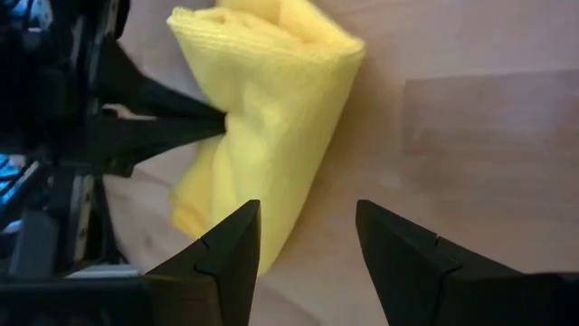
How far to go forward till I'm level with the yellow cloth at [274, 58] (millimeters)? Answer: It's 32 mm.
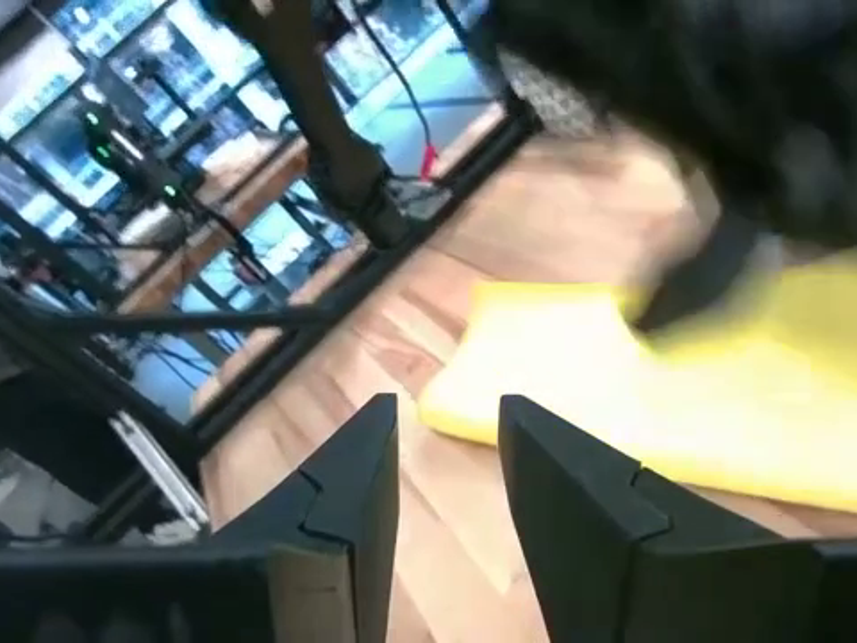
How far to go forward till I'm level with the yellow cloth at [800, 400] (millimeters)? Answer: It's 179 mm.
